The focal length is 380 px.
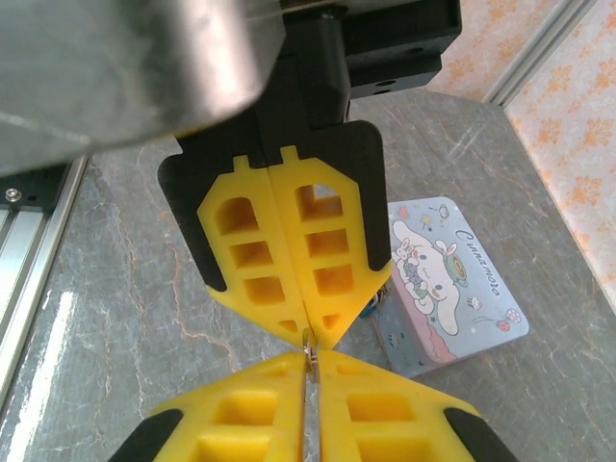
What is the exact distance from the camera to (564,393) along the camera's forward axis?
1.416ft

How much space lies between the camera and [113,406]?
30.6cm

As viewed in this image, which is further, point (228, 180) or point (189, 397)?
point (228, 180)

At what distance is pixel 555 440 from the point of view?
1.300ft

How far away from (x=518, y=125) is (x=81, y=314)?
0.809 metres

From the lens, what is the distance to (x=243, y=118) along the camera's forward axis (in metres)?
0.085

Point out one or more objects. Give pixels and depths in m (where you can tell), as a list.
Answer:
- tin (451, 279): 0.381 m
- padlock (368, 310)

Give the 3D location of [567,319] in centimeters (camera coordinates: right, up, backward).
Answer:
(34.0, -12.2, -49.6)

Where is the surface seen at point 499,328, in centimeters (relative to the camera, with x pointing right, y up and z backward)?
(18.2, -9.8, -36.3)

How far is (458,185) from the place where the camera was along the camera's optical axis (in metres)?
0.591

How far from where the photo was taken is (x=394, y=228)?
400mm

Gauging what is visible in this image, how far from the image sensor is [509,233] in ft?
1.843

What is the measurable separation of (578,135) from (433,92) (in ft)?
0.857

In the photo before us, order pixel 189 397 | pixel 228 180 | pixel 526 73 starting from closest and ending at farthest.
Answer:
pixel 189 397 → pixel 228 180 → pixel 526 73

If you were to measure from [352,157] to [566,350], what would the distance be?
0.519m

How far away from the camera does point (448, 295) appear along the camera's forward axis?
0.370m

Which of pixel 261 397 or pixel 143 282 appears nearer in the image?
pixel 261 397

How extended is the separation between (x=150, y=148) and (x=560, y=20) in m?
0.733
